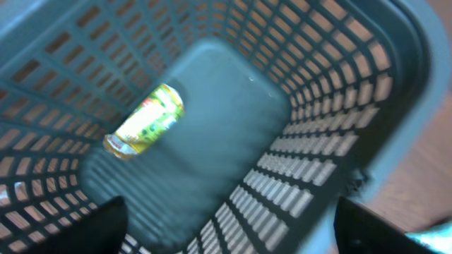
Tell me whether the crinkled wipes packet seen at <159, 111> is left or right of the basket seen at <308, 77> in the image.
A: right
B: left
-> B: left
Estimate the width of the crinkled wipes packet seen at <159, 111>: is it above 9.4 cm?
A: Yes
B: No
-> B: No
